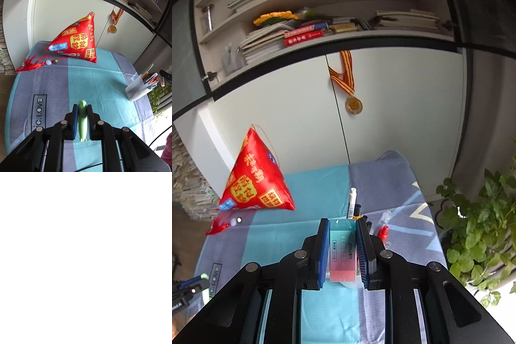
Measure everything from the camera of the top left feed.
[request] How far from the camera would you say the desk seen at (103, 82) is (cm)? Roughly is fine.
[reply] 29 centimeters
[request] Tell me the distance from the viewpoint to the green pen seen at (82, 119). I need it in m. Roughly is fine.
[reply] 0.11 meters
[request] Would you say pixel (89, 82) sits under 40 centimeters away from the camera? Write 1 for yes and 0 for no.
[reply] 1
